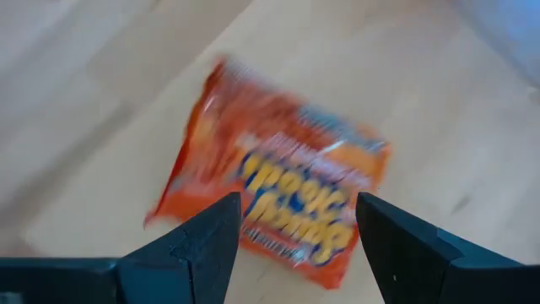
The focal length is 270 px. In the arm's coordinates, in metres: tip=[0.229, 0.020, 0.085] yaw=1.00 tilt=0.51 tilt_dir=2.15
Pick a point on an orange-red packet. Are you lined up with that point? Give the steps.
Orange-red packet: at (274, 203)
Spot straight below the gripper: (264, 196)
Offset right in the picture ~ 0.007 m
Offset up in the picture ~ -0.004 m
Picture right, in the arm's axes = (cos(yaw), sin(yaw)) = (cos(1.00), sin(1.00)) = (0.540, 0.841)
Picture up, in the arm's axes = (-sin(yaw), cos(yaw)) = (-0.841, 0.540)
Move = offset right * picture right + offset up * picture up = 0.007 * (0.540, 0.841) + (-0.004) * (-0.841, 0.540) = (0.007, 0.004) m
Target = tip + move = (0.229, 0.020) + (0.007, 0.004) = (0.236, 0.024) m
Distance to move = sqrt(0.007**2 + 0.004**2) = 0.008 m
Lined up (within 0.02 m)? 0.008 < 0.02, so yes
